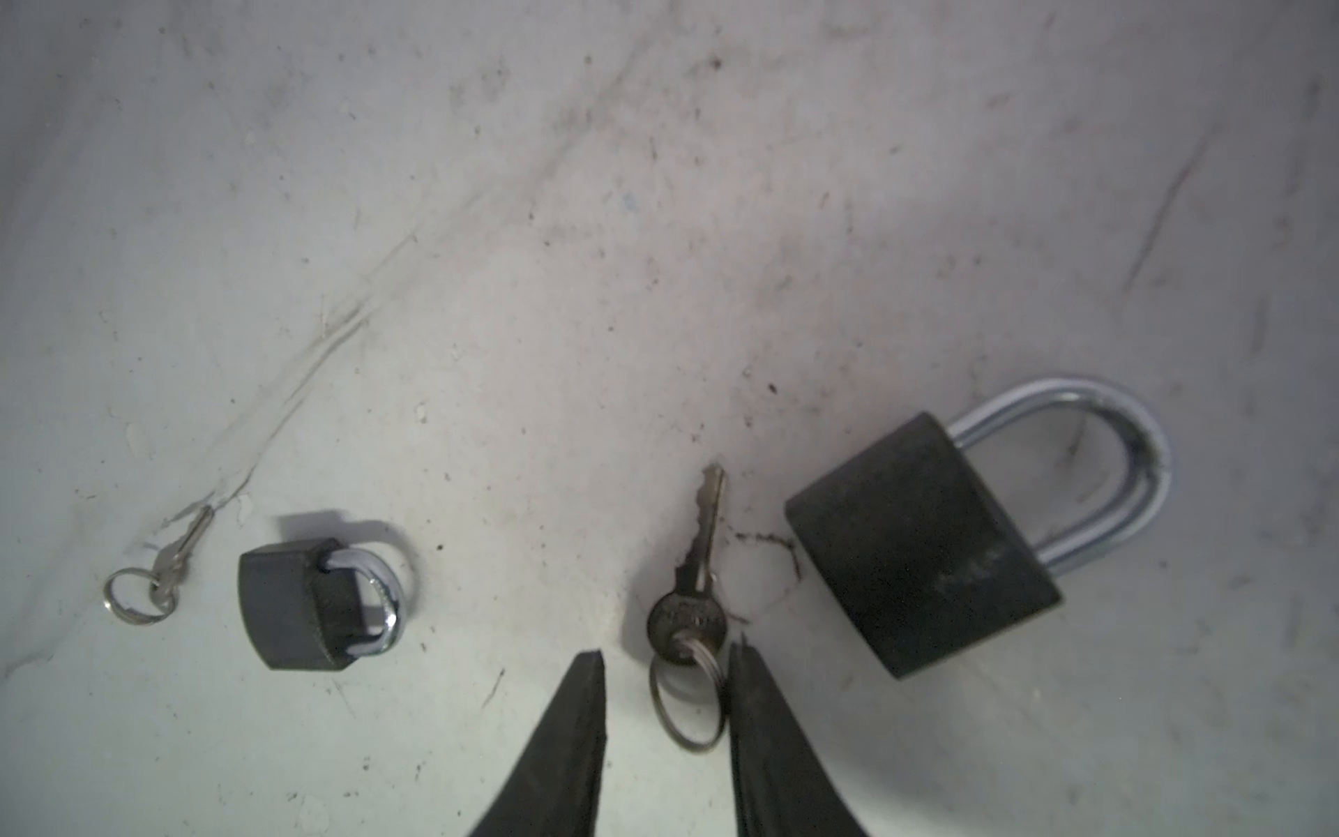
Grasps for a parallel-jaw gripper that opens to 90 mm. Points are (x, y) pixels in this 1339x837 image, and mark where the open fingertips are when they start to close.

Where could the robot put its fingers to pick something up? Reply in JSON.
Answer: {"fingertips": [[782, 606], [1059, 451]]}

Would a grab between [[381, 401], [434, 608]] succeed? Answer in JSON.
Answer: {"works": false, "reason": "slips"}

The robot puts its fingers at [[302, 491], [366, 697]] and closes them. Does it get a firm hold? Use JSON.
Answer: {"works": true}

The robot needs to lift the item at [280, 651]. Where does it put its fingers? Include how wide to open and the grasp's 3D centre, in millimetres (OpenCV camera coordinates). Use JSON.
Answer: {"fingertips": [[318, 491], [366, 696]], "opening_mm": 55, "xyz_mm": [-86, 48, 127]}

